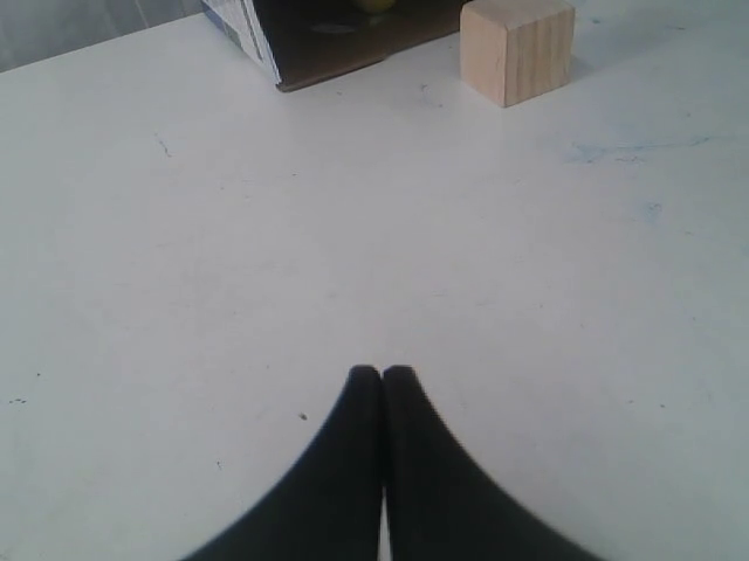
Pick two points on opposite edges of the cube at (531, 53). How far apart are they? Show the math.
Actual span ≈ 8.5 cm
Opposite edges: (460, 53), (571, 53)
Apparent span = 571 − 460 = 111 px
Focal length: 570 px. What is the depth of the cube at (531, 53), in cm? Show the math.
Depth = focal length × actual span ÷ apparent span = 570 × 8.5 ÷ 111 = 43.6 cm
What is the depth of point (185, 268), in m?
0.35
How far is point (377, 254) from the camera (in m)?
0.34
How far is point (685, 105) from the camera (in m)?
0.42
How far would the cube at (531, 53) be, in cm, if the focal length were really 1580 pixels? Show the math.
Depth = focal length × actual span ÷ apparent span = 1580 × 8.5 ÷ 111 = 121.0 cm
